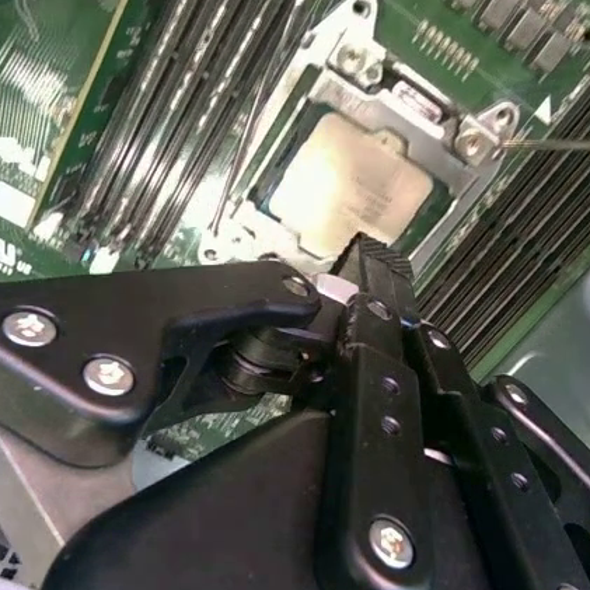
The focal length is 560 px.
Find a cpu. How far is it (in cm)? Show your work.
Pixel: (351, 185)
Opposite edges: (293, 158), (399, 236)
Size in pixels = √((399 - 293)² + (236 - 158)²) = 132 px
Physical size ≈ 4.4 cm
Depth = focal length · physical size / size in pixels = 560 · 4.4 / 132 = 18.7 cm
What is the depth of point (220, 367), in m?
0.112
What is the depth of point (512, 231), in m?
0.198
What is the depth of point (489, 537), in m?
0.079
